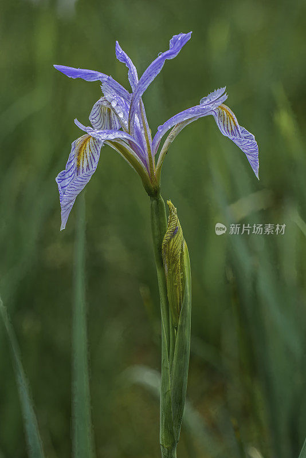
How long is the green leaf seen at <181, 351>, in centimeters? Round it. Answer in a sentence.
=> Measured end to end, the green leaf seen at <181, 351> is approximately 8 centimeters.
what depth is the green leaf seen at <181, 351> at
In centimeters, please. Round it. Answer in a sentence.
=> The estimated depth of the green leaf seen at <181, 351> from the camera is 26 centimeters.
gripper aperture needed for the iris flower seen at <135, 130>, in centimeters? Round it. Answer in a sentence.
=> In reality, the iris flower seen at <135, 130> is 8 centimeters wide.
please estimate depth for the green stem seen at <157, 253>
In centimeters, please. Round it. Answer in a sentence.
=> The camera is separated from the green stem seen at <157, 253> by 26 centimeters.
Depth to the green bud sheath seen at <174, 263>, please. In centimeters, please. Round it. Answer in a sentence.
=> The green bud sheath seen at <174, 263> appears at a camera distance of 26 centimeters.
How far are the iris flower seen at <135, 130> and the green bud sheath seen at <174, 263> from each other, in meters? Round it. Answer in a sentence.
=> Measured point to point, the iris flower seen at <135, 130> and the green bud sheath seen at <174, 263> are 0.06 meters apart.
